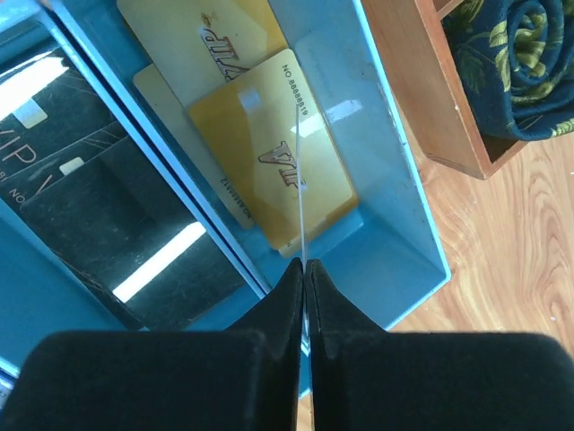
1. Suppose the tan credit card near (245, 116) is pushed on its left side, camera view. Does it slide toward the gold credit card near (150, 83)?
No
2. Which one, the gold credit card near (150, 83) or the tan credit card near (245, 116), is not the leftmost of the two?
The tan credit card
